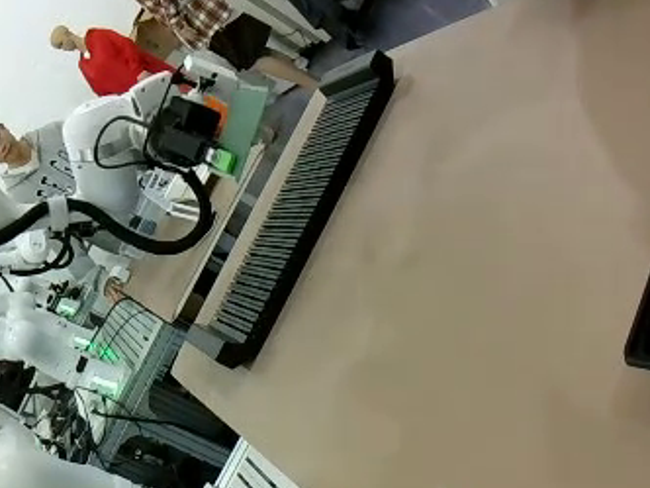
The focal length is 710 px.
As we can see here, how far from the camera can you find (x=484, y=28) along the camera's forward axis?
2.722ft

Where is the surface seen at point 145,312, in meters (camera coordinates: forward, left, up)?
(2.272, 0.589, -0.224)

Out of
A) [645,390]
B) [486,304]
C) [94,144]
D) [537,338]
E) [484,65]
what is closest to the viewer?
[645,390]

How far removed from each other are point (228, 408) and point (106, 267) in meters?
2.41

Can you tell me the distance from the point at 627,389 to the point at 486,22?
1.803 feet

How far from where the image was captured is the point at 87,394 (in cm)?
206.0

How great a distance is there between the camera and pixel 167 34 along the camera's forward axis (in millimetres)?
4566

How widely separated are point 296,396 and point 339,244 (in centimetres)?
20.4

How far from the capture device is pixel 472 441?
1.628 feet

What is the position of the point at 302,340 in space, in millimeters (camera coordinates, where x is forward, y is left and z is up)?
(821, 25, -112)

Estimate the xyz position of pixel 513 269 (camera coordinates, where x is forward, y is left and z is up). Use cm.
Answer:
(56.3, -15.4, -1.9)

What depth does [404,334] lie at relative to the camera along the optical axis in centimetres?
65.3

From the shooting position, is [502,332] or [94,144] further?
[94,144]

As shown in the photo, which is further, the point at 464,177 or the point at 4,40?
the point at 4,40

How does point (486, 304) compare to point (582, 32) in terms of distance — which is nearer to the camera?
point (486, 304)

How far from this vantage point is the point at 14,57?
466.0 cm

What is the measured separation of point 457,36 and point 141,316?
1.72 metres

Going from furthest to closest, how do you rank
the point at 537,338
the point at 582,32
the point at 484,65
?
the point at 484,65, the point at 582,32, the point at 537,338

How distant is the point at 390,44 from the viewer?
3614 millimetres

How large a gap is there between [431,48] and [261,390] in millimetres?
504

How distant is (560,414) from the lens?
1.443ft

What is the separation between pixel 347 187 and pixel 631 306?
544 millimetres

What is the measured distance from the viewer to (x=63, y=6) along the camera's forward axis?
474.1 cm
